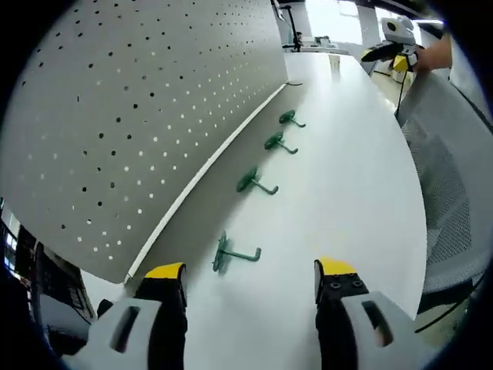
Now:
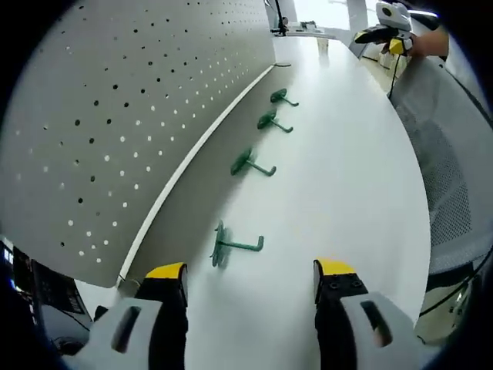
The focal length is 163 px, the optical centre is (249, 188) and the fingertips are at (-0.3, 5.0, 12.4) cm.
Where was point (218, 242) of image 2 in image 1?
[220, 250]
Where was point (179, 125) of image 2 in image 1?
[192, 143]
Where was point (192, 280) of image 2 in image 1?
[194, 284]
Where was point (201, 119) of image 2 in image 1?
[213, 139]
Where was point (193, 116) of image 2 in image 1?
[206, 135]
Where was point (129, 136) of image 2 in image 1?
[146, 150]
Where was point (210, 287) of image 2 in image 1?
[211, 292]
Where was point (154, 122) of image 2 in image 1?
[169, 139]
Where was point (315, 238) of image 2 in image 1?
[313, 250]
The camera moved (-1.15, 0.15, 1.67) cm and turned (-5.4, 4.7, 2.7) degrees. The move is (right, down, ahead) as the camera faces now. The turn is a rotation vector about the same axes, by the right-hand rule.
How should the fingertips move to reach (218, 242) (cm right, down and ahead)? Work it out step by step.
Match in image 1: (220, 250)
Lens distortion: small
Without the rotation = (220, 250) rotated by (5.4, -4.7, -2.7) degrees = (210, 235)
Disparity in x = 210 - 218 = -8 px, too small to triangulate
Depth ≈ 14.6 cm
Right of the camera ≈ -2.9 cm
Down from the camera ≈ 5.1 cm
Offset = (right, down, depth) - fingertips = (-2.9, 5.1, 14.6) - (-0.3, 5.0, 12.4) = (-2.6, 0.1, 2.2) cm
Between the fingers? no
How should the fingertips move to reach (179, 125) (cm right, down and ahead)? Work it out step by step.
Match in image 1: (192, 143)
Lens distortion: too large to triangulate
Depth ≈ 19.4 cm
Right of the camera ≈ -9.4 cm
Down from the camera ≈ -8.4 cm
Offset = (right, down, depth) - fingertips = (-9.4, -8.4, 19.4) - (-0.3, 5.0, 12.4) = (-9.1, -13.4, 7.0) cm
Between the fingers? no
